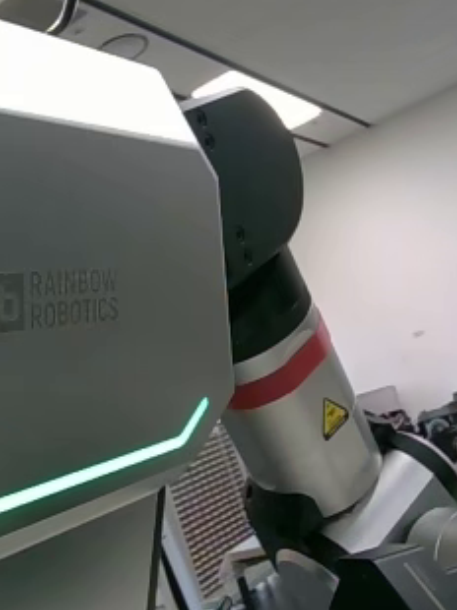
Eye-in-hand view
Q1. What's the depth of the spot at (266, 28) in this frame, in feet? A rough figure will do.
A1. Close to 13 ft.

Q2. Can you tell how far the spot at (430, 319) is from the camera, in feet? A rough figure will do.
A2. Close to 18 ft.

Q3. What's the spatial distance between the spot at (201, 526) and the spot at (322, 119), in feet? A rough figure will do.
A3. That's roughly 10 ft.

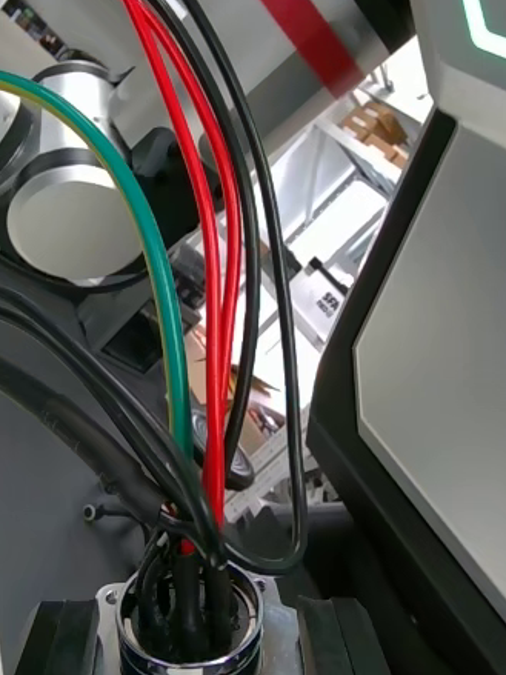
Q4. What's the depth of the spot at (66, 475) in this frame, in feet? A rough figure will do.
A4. Close to 6 ft.

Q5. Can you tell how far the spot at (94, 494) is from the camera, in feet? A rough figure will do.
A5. Close to 6 ft.

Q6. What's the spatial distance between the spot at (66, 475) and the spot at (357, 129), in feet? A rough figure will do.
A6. That's roughly 9 ft.

